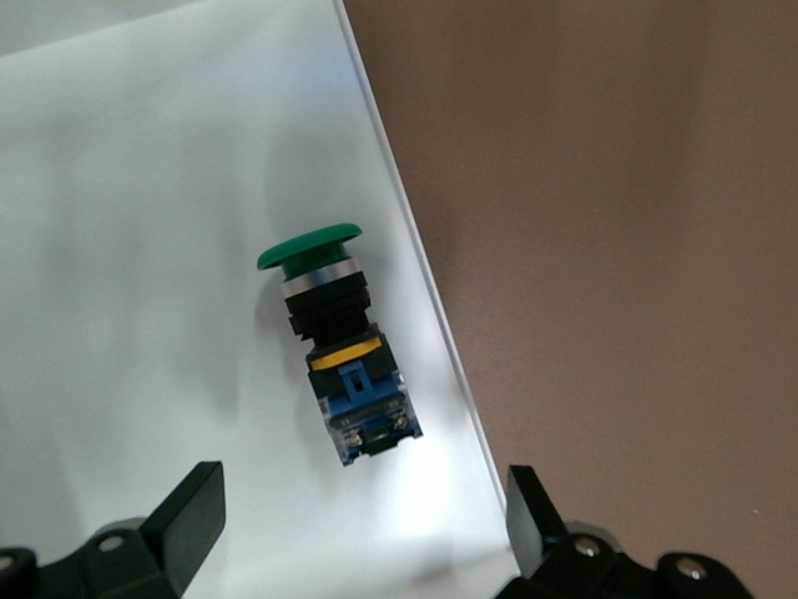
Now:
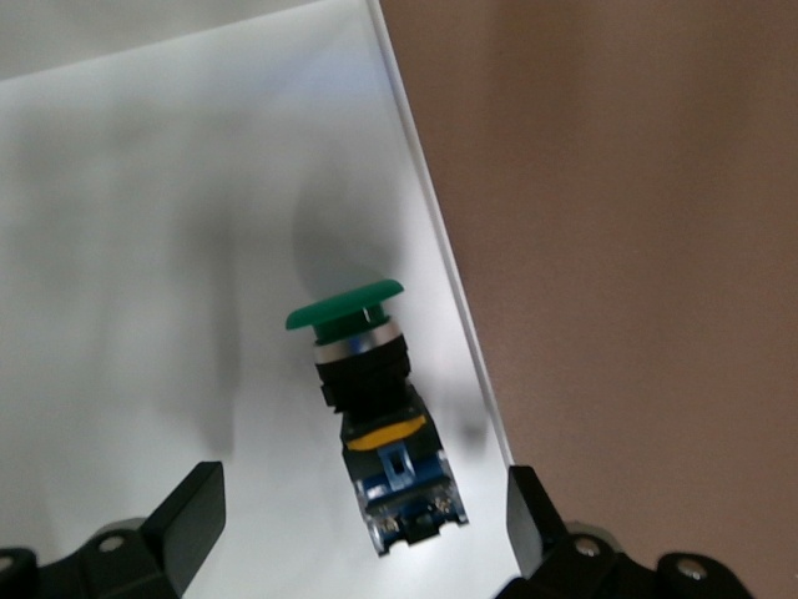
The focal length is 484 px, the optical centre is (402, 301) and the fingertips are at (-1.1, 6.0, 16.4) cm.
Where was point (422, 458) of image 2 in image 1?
[379, 378]
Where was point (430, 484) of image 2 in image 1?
[387, 400]
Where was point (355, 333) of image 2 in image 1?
[318, 268]
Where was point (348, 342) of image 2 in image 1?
[311, 275]
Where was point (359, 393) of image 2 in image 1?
[322, 321]
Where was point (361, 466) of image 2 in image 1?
[325, 384]
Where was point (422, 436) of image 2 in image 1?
[378, 357]
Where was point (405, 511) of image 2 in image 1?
[366, 426]
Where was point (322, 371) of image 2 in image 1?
[290, 304]
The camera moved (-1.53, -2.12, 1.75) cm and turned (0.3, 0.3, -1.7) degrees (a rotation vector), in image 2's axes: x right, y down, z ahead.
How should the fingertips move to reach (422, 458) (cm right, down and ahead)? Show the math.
Match in image 1: (379, 378)
Lens distortion: small
Without the rotation = (379, 378) rotated by (-0.3, -0.3, 1.7) degrees = (374, 380)
Parallax in y = 380 - 458 = -78 px
Pixels from centre = 380 - 301 = 79 px
Depth = (focal length · move down - pixels from centre · move ahead) / parallax = (484 · (-2.12) - 79 · 1.75) / (-78) = (-1026.08 - 138.25) / (-78) = -1164.33 / (-78) = 14.9 cm
Right of the camera = (x - centre x) · depth / focal length = (422 - 402) · 14.9 / 484 = 0.6 cm
Down from the camera = (y - centre y) · depth / focal length = (458 - 301) · 14.9 / 484 = 4.8 cm
From the fingertips = (right, down, depth) - fingertips = (0.6, 4.8, 14.9) - (-1.1, 6.0, 16.4) = (1.7, -1.2, -1.5) cm
Between the fingers? maybe
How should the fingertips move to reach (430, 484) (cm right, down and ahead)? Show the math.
Match in image 1: (387, 400)
Lens distortion: small
Without the rotation = (387, 400) rotated by (-0.3, -0.3, 1.7) degrees = (381, 402)
Parallax in y = 402 - 484 = -82 px
Pixels from centre = 402 - 301 = 101 px
Depth = (focal length · move down - pixels from centre · move ahead) / parallax = (484 · (-2.12) - 101 · 1.75) / (-82) = (-1026.08 - 176.75) / (-82) = -1202.83 / (-82) = 14.7 cm
Right of the camera = (x - centre x) · depth / focal length = (430 - 402) · 14.7 / 484 = 0.9 cm
Down from the camera = (y - centre y) · depth / focal length = (484 - 301) · 14.7 / 484 = 5.6 cm
From the fingertips = (right, down, depth) - fingertips = (0.9, 5.6, 14.7) - (-1.1, 6.0, 16.4) = (2.0, -0.4, -1.7) cm
Between the fingers? yes
